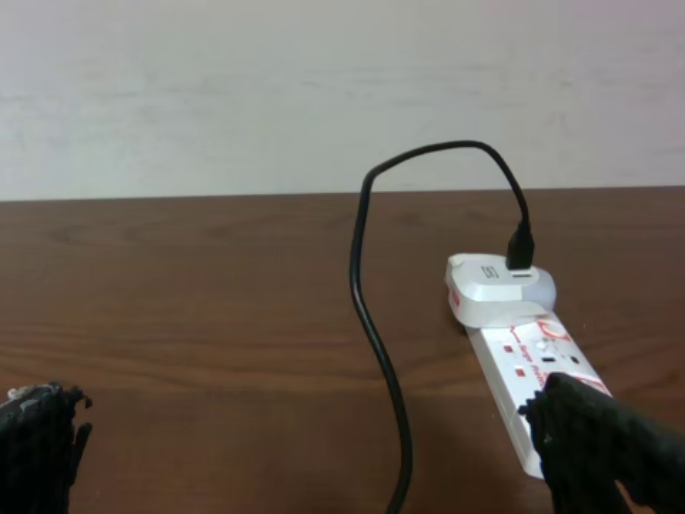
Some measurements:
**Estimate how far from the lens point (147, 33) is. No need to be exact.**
515mm.

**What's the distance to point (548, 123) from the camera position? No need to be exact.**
596mm.

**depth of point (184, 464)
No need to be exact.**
272mm.

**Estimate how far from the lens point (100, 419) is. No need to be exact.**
299mm.

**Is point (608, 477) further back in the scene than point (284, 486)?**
No.

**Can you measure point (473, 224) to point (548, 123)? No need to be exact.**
175mm.

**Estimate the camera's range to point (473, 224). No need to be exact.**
541mm.

